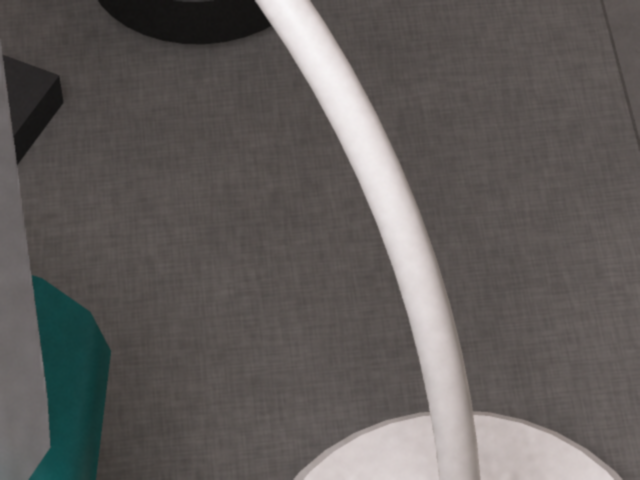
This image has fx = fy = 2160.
Operator: Along the viewing direction, how far away is pixel (34, 118)?
A) 148.3 centimeters
B) 92.3 centimeters
Robot: B) 92.3 centimeters
Operator: I want the depth gap: how far behind pixel (377, 200) is pixel (626, 463)?
A) 17.6 centimeters
B) 9.2 centimeters
Robot: A) 17.6 centimeters
Operator: what is distance of pixel (440, 407) to the camera
A) 193.6 centimeters
B) 97.8 centimeters
C) 69.5 centimeters
D) 137.6 centimeters
Robot: C) 69.5 centimeters
Operator: Am I right that pixel (556, 222) is closer to the camera than pixel (33, 368), or not?
A) No
B) Yes
Robot: A) No
Operator: Camera-to-pixel (293, 382) range?
A) 85.3 centimeters
B) 54.5 centimeters
Robot: A) 85.3 centimeters
Operator: Taking depth into account, what's the distance between pixel (440, 407) and pixel (293, 382)?
A) 16.5 centimeters
B) 32.2 centimeters
Robot: A) 16.5 centimeters
